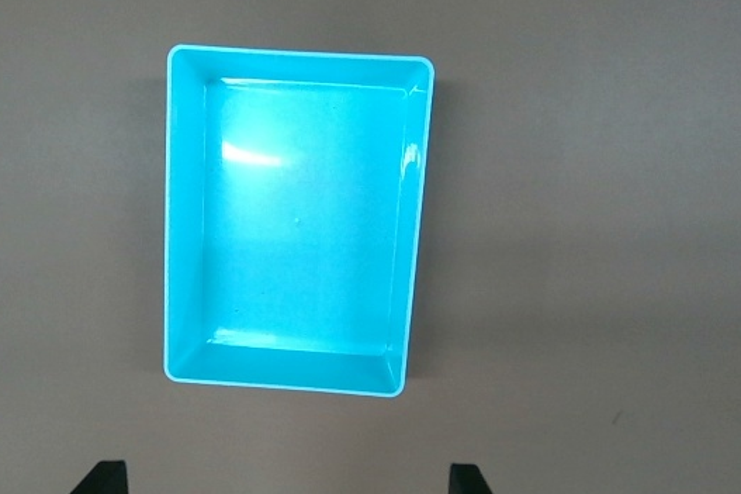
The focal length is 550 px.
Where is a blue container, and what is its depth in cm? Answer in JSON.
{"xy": [297, 149], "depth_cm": 60.0}
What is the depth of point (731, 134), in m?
0.582
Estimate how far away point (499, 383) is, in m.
0.643
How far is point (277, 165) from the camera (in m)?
0.604
